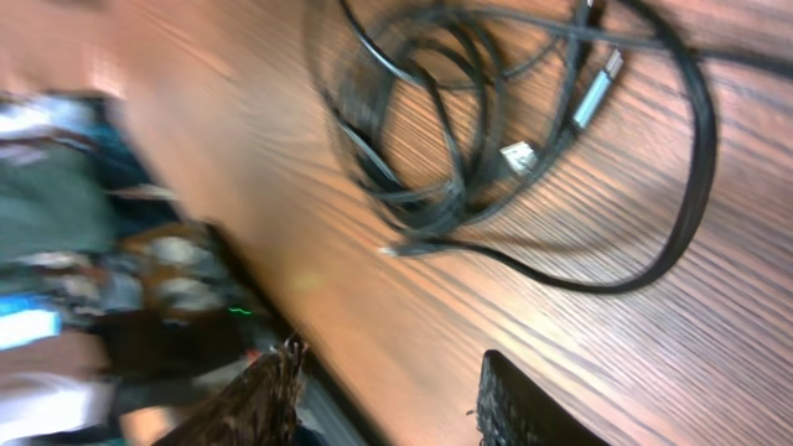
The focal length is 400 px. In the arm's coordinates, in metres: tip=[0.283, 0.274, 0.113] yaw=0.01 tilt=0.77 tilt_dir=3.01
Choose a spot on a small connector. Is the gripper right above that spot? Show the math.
Small connector: at (590, 104)
Where the gripper would land: (584, 235)
Error right in the image ≈ -0.004 m
Error up in the image ≈ 0.056 m
Image right, in the arm's axes = (cos(yaw), sin(yaw)) = (cos(0.01), sin(0.01)) = (1.000, 0.010)
Image up, in the arm's axes = (-sin(yaw), cos(yaw)) = (-0.010, 1.000)
Move = error right × image right + error up × image up = -0.004 × (1.000, 0.010) + 0.056 × (-0.010, 1.000) = (-0.005, 0.056) m
New position = tip + move = (0.283, 0.274) + (-0.005, 0.056) = (0.278, 0.330) m
Distance to move = √((-0.005)² + 0.056²) = 0.056 m
Lined up (within 0.02 m)? 0.056 ≥ 0.02, so no
